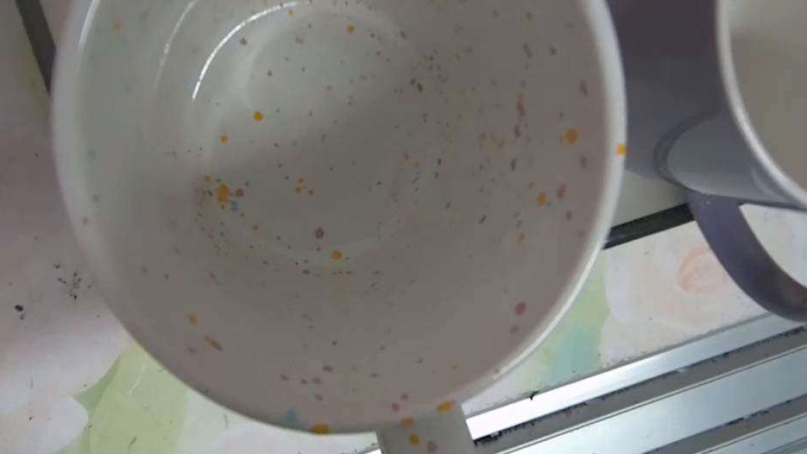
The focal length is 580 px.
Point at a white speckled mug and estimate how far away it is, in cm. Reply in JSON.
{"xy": [338, 111], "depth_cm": 17.1}
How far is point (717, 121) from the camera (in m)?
0.114
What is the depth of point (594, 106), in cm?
9.9
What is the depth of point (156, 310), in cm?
9.4
